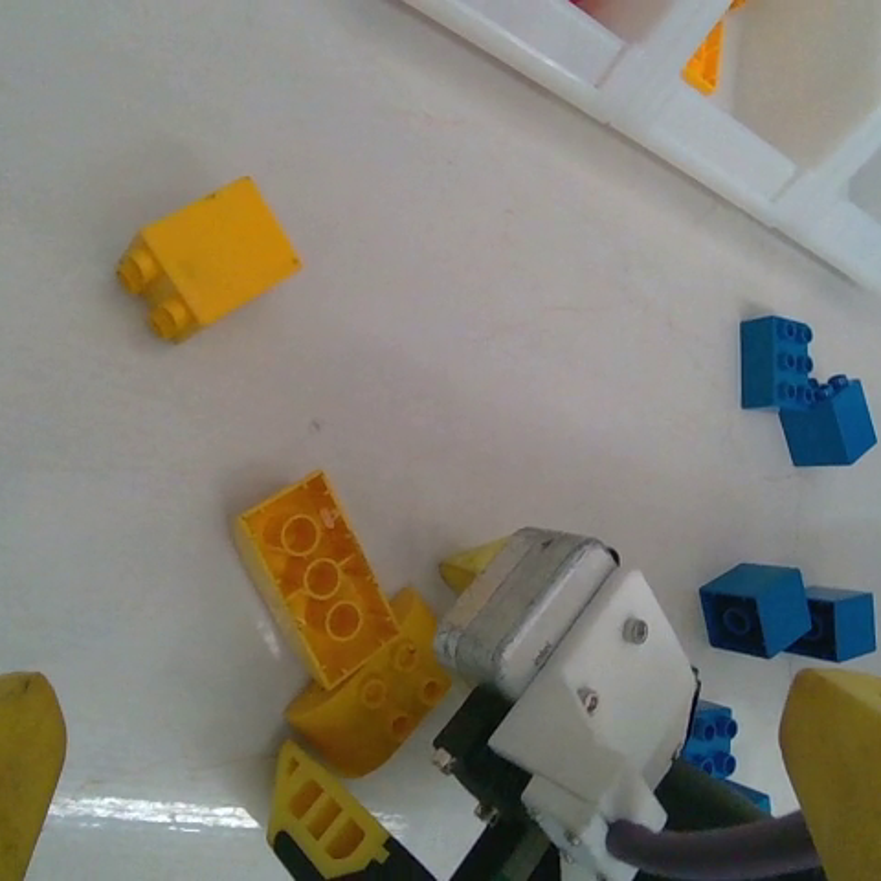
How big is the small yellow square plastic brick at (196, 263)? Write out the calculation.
Physical size ≈ 4.7 cm
Endpoints: (142, 296), (275, 218)
Size in the image = √((275 − 142)² + (296 − 218)²) = 154 px
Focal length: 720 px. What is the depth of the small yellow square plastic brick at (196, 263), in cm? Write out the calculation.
Depth = focal length × physical size / size in the image = 720 × 4.7 / 154 = 22.0 cm
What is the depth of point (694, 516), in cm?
35.9
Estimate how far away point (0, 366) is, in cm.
20.5
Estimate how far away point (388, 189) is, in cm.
27.5
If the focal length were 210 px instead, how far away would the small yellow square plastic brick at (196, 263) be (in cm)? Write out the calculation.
Depth = focal length × physical size / size in the image = 210 × 4.7 / 154 = 6.4 cm
